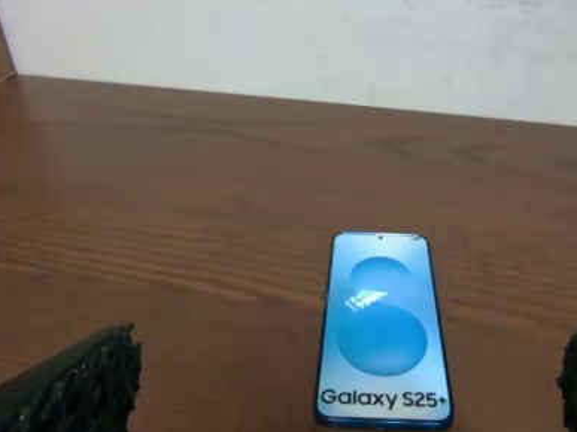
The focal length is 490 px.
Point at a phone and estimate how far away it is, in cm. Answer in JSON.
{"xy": [383, 383], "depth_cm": 27.1}
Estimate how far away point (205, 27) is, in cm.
59.0
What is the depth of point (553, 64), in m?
0.566
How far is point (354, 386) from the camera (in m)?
0.270
